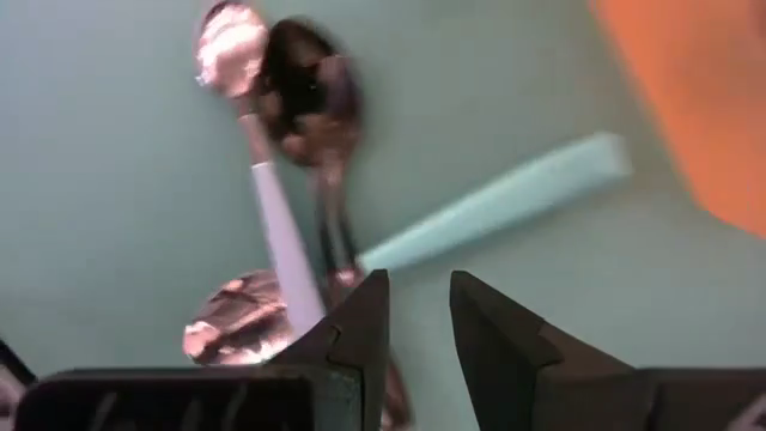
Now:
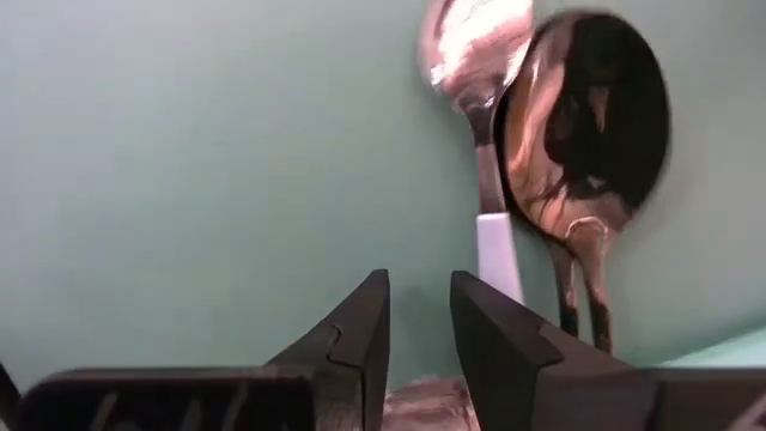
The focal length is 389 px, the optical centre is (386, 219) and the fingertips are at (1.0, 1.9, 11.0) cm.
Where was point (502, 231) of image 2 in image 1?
[272, 177]
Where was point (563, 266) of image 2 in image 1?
[319, 193]
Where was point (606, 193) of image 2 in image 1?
[332, 123]
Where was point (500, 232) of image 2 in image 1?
[272, 179]
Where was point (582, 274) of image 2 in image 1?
[332, 199]
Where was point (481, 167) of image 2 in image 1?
[251, 133]
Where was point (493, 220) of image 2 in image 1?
[263, 167]
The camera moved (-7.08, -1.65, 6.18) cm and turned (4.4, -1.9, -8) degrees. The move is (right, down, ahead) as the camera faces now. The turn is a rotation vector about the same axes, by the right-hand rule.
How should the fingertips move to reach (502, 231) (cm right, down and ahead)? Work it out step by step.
In image 1: (272, 177)
Lens distortion: small
Corrected for the turn = (272, 177) rotated by (-4.4, 1.9, 8) degrees = (291, 193)
Parallax in x = 291 - 502 = -211 px
Pixels from centre = 291 - 386 = -95 px
Depth = (focal length * move right - pixels from centre * move ahead) / parallax = (389 * (-7.08) - (-95) * 6.18) / (-211) = (-2754.12 - (-587.1)) / (-211) = -2167.02 / (-211) = 10.3 cm
Right of the camera = (x - centre x) * depth / focal length = (502 - 386) * 10.3 / 389 = 3.1 cm
Down from the camera = (y - centre y) * depth / focal length = (231 - 219) * 10.3 / 389 = 0.3 cm
Offset = (right, down, depth) - fingertips = (3.1, 0.3, 10.3) - (1.0, 1.9, 11.0) = (2.1, -1.6, -0.7) cm
Between the fingers? maybe
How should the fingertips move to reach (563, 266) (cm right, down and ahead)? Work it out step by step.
In image 1: (319, 193)
Lens distortion: small
Corrected for the turn = (319, 193) rotated by (-4.4, 1.9, 8) degrees = (335, 215)
Parallax in x = 335 - 563 = -228 px
Pixels from centre = 335 - 386 = -51 px
Depth = (focal length * move right - pixels from centre * move ahead) / parallax = (389 * (-7.08) - (-51) * 6.18) / (-228) = (-2754.12 - (-315.18)) / (-228) = -2438.94 / (-228) = 10.7 cm
Right of the camera = (x - centre x) * depth / focal length = (563 - 386) * 10.7 / 389 = 4.9 cm
Down from the camera = (y - centre y) * depth / focal length = (266 - 219) * 10.7 / 389 = 1.3 cm
Offset = (right, down, depth) - fingertips = (4.9, 1.3, 10.7) - (1.0, 1.9, 11.0) = (3.9, -0.6, -0.3) cm
Between the fingers? maybe
